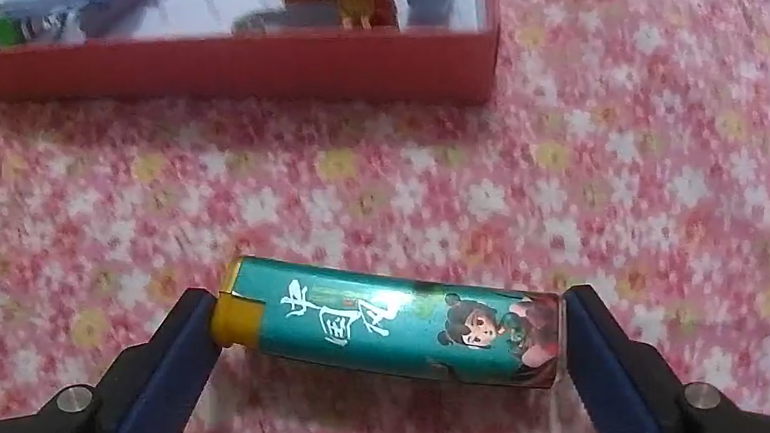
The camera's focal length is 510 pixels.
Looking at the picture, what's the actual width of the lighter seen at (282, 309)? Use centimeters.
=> Maybe 2.1 centimeters.
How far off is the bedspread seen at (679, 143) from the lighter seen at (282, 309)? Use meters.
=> 0.136 meters
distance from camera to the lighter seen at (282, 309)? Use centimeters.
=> Maybe 10.8 centimeters.
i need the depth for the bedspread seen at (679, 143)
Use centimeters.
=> About 15.4 centimeters from the camera.
